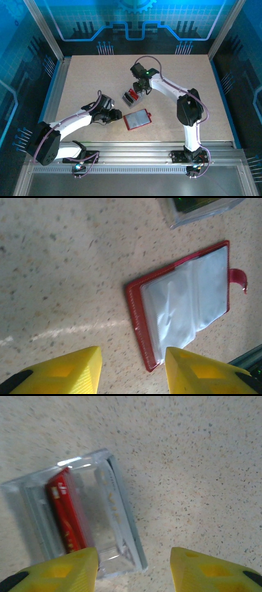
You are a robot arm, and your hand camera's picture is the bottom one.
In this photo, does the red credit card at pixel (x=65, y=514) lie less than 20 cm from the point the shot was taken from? yes
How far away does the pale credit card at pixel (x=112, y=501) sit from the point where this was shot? 12.8 cm
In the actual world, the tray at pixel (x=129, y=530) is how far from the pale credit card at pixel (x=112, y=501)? 2.7 cm
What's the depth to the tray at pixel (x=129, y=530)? 11.9 cm
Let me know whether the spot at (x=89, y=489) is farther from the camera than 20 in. no
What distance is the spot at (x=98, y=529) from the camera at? 19.0 cm
